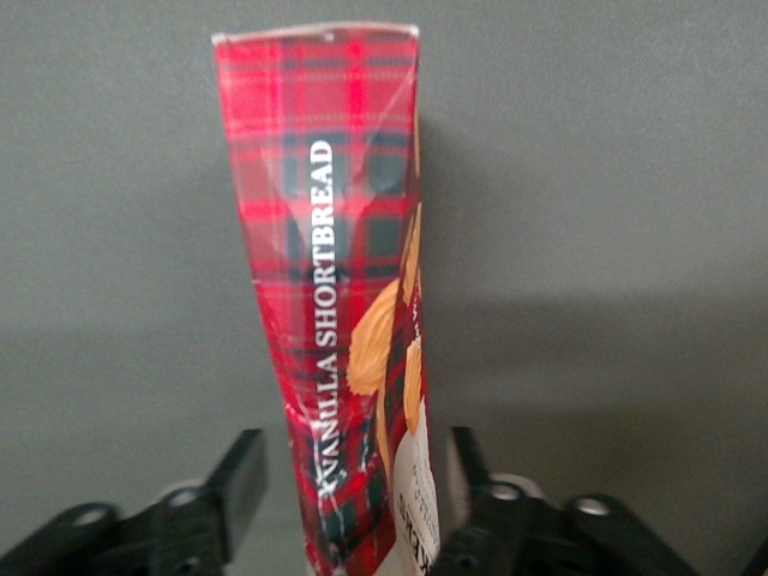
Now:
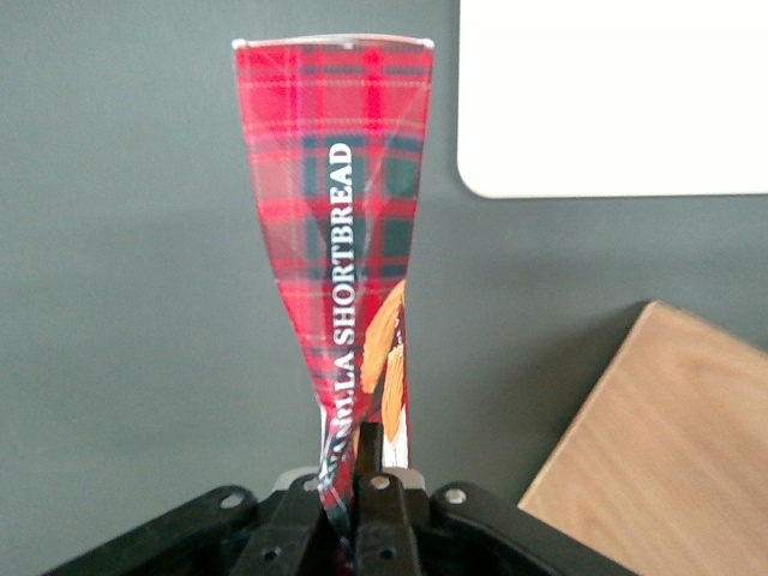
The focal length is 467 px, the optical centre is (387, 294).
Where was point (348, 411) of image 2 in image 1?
moved
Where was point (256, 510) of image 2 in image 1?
on the gripper
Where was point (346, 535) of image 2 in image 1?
on the gripper
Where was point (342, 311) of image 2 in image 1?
moved
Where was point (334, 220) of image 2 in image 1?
moved
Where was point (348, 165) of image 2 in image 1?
moved
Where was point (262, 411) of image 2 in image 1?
[139, 436]
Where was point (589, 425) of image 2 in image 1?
out of view
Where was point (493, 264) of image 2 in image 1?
[691, 52]
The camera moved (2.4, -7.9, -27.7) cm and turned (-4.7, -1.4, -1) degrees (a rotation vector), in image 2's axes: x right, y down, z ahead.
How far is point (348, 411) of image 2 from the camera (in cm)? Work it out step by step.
Match in image 1: it moved, so can't triangulate
Estimated depth ≈ 10.2 cm
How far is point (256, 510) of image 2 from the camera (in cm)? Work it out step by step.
Match in image 1: it moves with the camera, so can't triangulate
Estimated depth ≈ 11.1 cm
